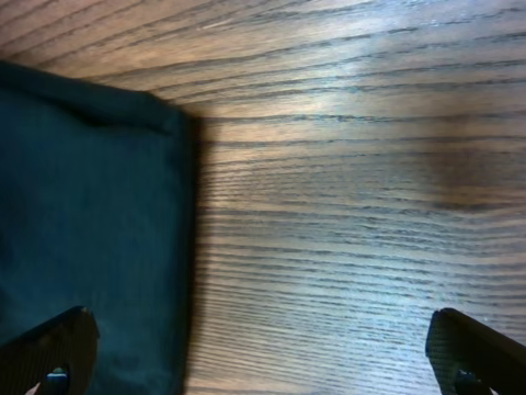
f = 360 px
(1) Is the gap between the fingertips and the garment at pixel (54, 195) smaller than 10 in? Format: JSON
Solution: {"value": true}
